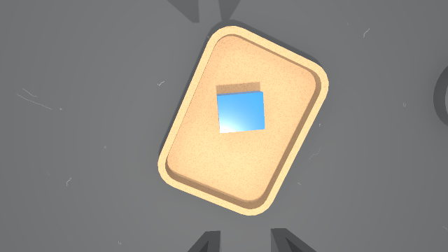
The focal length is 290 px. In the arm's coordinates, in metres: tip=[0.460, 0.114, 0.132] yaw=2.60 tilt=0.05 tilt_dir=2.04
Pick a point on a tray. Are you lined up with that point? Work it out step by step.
Tray: at (242, 156)
Spot straight below the gripper: (221, 124)
Error right in the image ≈ 0.023 m
Error up in the image ≈ -0.044 m
Image right, in the arm's axes = (cos(yaw), sin(yaw)) = (cos(2.60), sin(2.60)) = (-0.857, 0.516)
Image up, in the arm's axes = (-sin(yaw), cos(yaw)) = (-0.516, -0.857)
Move = error right * image right + error up * image up = 0.023 * (-0.857, 0.516) + (-0.044) * (-0.516, -0.857) = (0.003, 0.050) m
Target = tip + move = (0.460, 0.114) + (0.003, 0.050) = (0.463, 0.164) m
Length of the move = sqrt(0.003^2 + 0.050^2) = 0.050 m
Lined up (within 0.02 m)? 0.050 >= 0.02, so no
